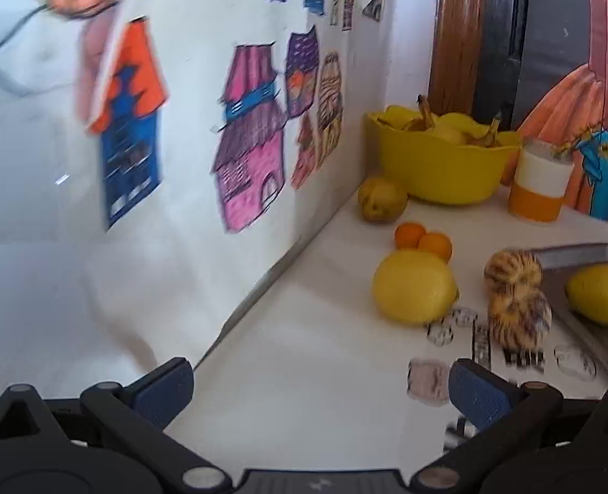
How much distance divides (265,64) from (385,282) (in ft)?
0.543

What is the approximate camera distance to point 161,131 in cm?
16.1

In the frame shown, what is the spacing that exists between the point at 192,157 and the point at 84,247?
7.2cm

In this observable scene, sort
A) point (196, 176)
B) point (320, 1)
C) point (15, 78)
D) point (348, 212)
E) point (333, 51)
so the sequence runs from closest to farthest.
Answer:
point (15, 78) → point (196, 176) → point (320, 1) → point (333, 51) → point (348, 212)

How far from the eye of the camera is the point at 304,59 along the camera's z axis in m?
0.254

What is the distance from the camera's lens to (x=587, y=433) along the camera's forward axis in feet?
0.196

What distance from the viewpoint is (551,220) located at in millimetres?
472

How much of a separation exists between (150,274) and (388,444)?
0.491 feet

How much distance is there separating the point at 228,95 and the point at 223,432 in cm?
17.3

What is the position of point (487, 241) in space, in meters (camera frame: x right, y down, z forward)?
(0.207, -0.008, 0.421)

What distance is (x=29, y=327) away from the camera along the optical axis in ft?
0.380

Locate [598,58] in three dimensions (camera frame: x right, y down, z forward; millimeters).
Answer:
(606, -406, 597)

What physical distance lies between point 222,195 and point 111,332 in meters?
0.097

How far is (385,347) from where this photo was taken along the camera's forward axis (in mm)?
263

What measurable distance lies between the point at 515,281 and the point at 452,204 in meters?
0.206

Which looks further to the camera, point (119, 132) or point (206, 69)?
point (206, 69)

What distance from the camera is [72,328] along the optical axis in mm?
135

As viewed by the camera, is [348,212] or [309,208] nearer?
[309,208]

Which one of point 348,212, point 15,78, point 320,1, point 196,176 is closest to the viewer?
point 15,78

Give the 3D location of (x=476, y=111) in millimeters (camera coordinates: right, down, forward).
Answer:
(362, -291, 756)

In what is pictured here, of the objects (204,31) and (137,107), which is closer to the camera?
(137,107)

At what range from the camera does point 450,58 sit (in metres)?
0.546

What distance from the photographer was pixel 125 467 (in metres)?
0.055
